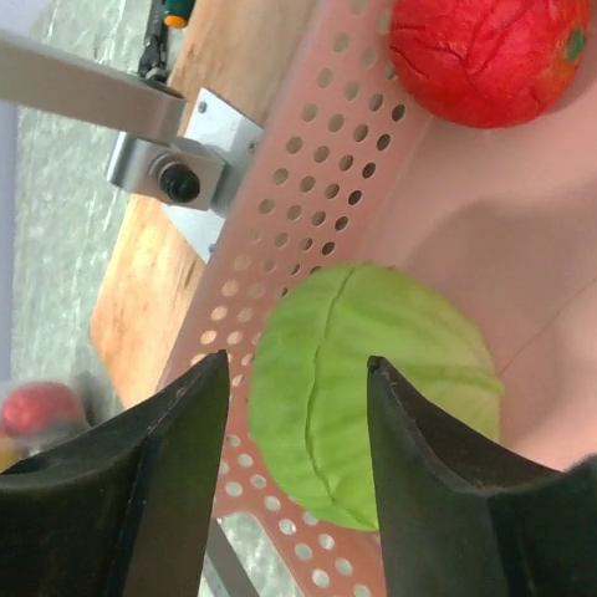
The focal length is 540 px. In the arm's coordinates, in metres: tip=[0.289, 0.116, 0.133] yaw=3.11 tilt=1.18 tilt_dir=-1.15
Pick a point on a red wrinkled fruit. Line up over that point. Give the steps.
Red wrinkled fruit: pixel (483, 52)
Spot straight below the gripper: (503, 360)
Error right in the picture ≈ 0.027 m, ignoring height (the point only appears left of the landing spot because of the viewpoint)
Error up in the picture ≈ 0.104 m
Picture right, in the arm's axes = (cos(yaw), sin(yaw)) = (cos(3.11), sin(3.11)) = (-1.000, 0.032)
Picture up, in the arm's axes = (-sin(yaw), cos(yaw)) = (-0.032, -1.000)
Move = error right × picture right + error up × picture up = 0.027 × (-1.000, 0.032) + 0.104 × (-0.032, -1.000) = (-0.030, -0.103) m
Goal = tip + move = (0.289, 0.116) + (-0.030, -0.103) = (0.259, 0.013) m
Length of the move = √((-0.030)² + (-0.103)²) = 0.107 m
Already lined up (within 0.02 m)? 0.107 ≥ 0.02, so no
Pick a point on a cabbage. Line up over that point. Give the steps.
Cabbage: pixel (358, 311)
Spot straight below the gripper: (503, 360)
Error right in the picture ≈ -0.009 m
Error up in the picture ≈ 0.017 m
Picture right, in the arm's axes = (cos(yaw), sin(yaw)) = (cos(3.11), sin(3.11)) = (-1.000, 0.032)
Picture up, in the arm's axes = (-sin(yaw), cos(yaw)) = (-0.032, -1.000)
Move = error right × picture right + error up × picture up = -0.009 × (-1.000, 0.032) + 0.017 × (-0.032, -1.000) = (0.008, -0.017) m
Goal = tip + move = (0.289, 0.116) + (0.008, -0.017) = (0.297, 0.099) m
Length of the move = √(0.008² + (-0.017)²) = 0.019 m
Already lined up (within 0.02 m)? 0.019 < 0.02, so yes
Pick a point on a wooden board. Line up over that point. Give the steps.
Wooden board: pixel (245, 31)
Spot straight below the gripper: (503, 360)
Error right in the picture ≈ -0.165 m
Error up in the picture ≈ 0.217 m
Picture right, in the arm's axes = (cos(yaw), sin(yaw)) = (cos(3.11), sin(3.11)) = (-1.000, 0.032)
Picture up, in the arm's axes = (-sin(yaw), cos(yaw)) = (-0.032, -1.000)
Move = error right × picture right + error up × picture up = -0.165 × (-1.000, 0.032) + 0.217 × (-0.032, -1.000) = (0.158, -0.222) m
Goal = tip + move = (0.289, 0.116) + (0.158, -0.222) = (0.447, -0.106) m
Length of the move = √(0.158² + (-0.222)²) = 0.272 m
Already lined up (within 0.02 m)? 0.272 ≥ 0.02, so no
